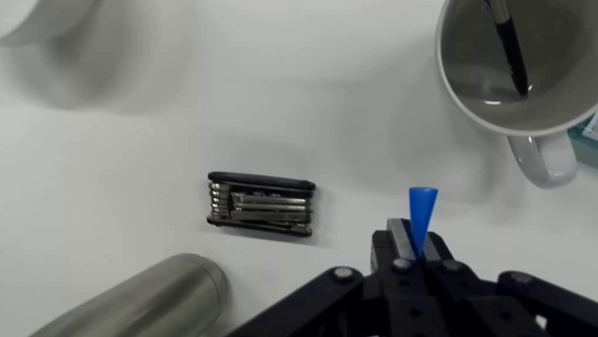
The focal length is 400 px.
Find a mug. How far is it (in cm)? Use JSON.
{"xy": [578, 29], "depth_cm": 23.3}
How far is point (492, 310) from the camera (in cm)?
9.9
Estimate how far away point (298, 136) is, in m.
0.329
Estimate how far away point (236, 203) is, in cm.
31.5
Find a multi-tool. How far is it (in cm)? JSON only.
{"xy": [262, 203], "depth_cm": 31.4}
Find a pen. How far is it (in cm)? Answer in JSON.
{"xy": [518, 81], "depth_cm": 26.2}
